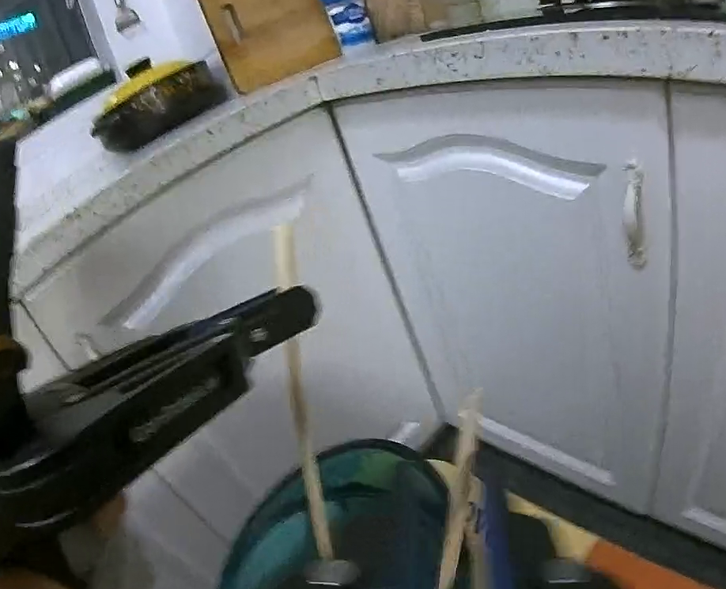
Estimate how far the surface at (x=508, y=175) lies from the surface at (x=297, y=192) in the physical scene. (Unit: metres) -> 0.292
Compute the norm of the vector from the surface at (x=418, y=277) to the surface at (x=314, y=171). (Unit: metres) -> 0.225
closest to cam between the surface at (x=64, y=191) and the surface at (x=314, y=171)? -> surface at (x=314, y=171)
Which is at a greater distance from the camera, the surface at (x=681, y=36) or the surface at (x=297, y=192)? -> surface at (x=297, y=192)
